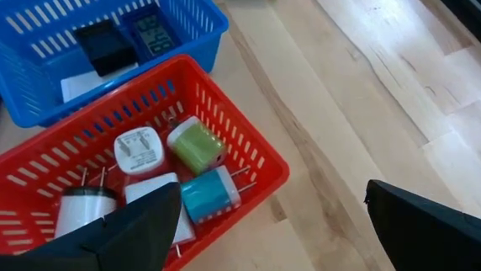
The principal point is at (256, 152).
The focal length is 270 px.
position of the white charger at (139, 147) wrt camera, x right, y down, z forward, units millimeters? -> [-77, -2, 182]
